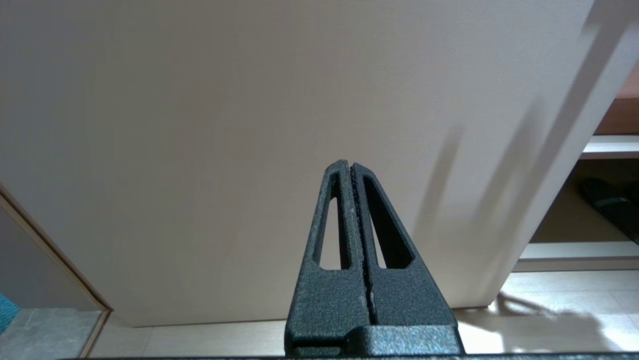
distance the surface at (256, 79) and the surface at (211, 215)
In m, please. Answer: 0.268 m
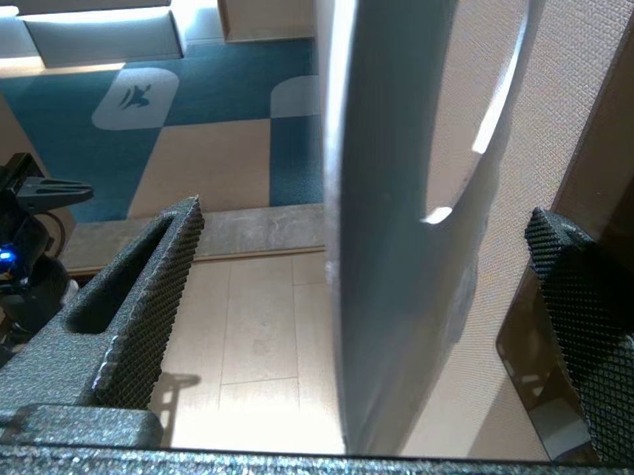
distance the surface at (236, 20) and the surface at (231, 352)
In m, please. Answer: 2.429 m
